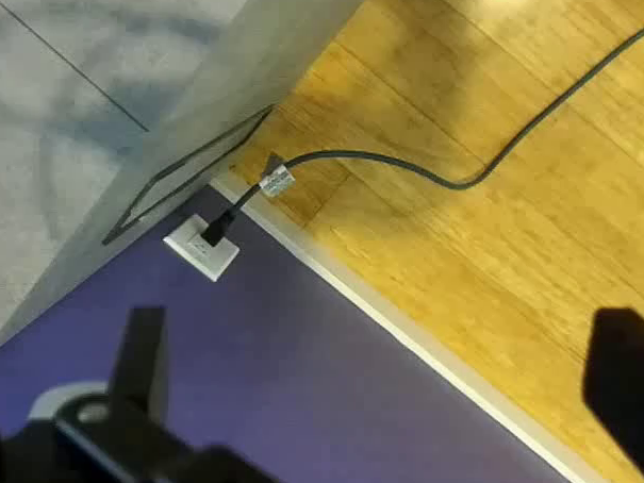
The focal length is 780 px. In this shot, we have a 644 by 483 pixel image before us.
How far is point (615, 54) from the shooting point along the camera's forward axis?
111.2 cm

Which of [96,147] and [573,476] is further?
[573,476]

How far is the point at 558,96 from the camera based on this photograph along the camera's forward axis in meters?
1.130

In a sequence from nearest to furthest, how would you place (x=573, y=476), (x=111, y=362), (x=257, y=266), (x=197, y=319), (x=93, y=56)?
1. (x=93, y=56)
2. (x=111, y=362)
3. (x=197, y=319)
4. (x=257, y=266)
5. (x=573, y=476)

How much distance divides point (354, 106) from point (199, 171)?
0.383m

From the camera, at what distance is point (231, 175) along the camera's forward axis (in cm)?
117.7

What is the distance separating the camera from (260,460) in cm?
68.9

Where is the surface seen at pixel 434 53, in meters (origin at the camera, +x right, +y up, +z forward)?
(0.156, 0.265, 1.133)

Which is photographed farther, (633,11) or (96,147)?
(633,11)

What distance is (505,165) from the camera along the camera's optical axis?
1.171 meters

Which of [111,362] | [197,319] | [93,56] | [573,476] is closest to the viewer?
[93,56]

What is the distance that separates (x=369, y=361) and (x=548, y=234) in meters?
0.346

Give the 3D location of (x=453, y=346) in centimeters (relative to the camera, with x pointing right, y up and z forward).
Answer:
(20.3, -16.4, 125.1)

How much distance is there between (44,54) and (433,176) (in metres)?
0.813

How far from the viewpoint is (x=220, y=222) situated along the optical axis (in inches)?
37.97

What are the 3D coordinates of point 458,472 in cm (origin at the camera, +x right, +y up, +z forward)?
(16.2, -28.1, 96.7)

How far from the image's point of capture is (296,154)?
119.6 cm

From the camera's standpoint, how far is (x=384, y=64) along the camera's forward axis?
3.752ft

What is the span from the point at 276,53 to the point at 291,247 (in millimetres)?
514

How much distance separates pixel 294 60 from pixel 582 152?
1.621 ft

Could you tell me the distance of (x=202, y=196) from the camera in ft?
3.456

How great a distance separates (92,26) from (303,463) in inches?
18.41

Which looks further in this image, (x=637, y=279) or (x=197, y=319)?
(x=637, y=279)
